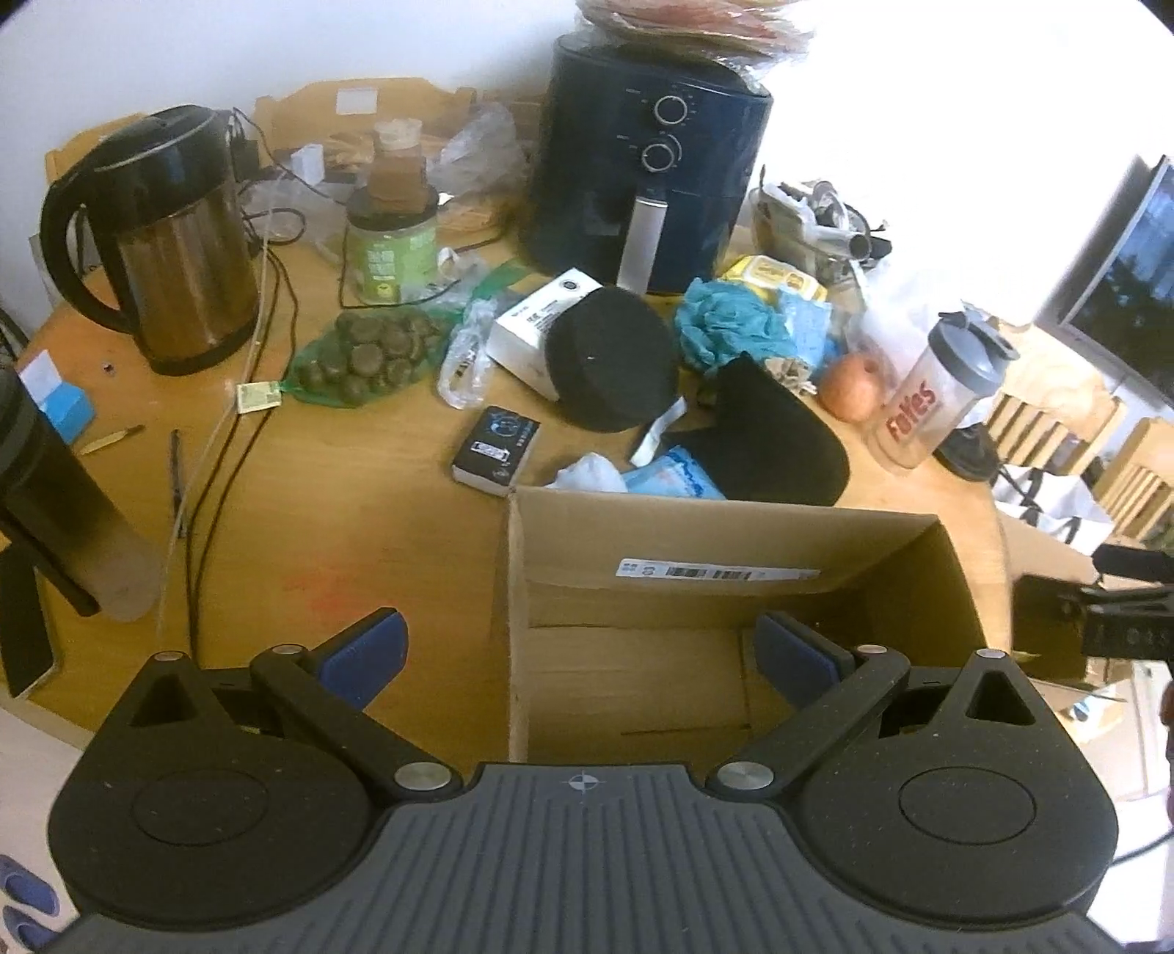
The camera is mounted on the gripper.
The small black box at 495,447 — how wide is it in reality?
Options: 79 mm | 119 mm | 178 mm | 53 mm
53 mm

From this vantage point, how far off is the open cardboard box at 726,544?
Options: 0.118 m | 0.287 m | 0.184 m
0.287 m

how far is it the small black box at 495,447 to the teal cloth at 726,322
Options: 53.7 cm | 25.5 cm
25.5 cm

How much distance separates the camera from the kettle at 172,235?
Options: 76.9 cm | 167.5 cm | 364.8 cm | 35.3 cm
35.3 cm

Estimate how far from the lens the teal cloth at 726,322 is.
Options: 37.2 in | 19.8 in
19.8 in

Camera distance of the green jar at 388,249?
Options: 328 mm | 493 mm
493 mm

